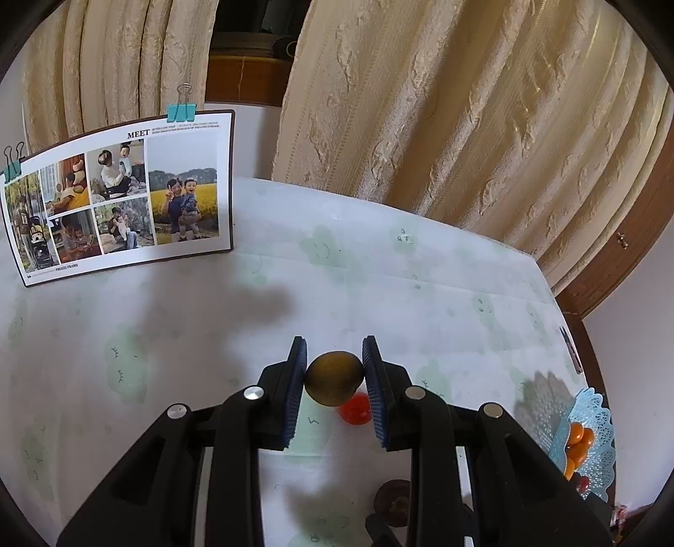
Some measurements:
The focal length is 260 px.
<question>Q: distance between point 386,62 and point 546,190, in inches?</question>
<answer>22.0 inches</answer>
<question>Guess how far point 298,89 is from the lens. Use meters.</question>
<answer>0.371 meters</answer>
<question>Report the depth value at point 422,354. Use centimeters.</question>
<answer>24.2 centimeters</answer>
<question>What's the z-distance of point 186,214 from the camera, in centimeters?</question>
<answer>21.5 centimeters</answer>
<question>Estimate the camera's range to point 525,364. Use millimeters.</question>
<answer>268 millimeters</answer>
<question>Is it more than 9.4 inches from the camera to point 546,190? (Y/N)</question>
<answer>Y</answer>
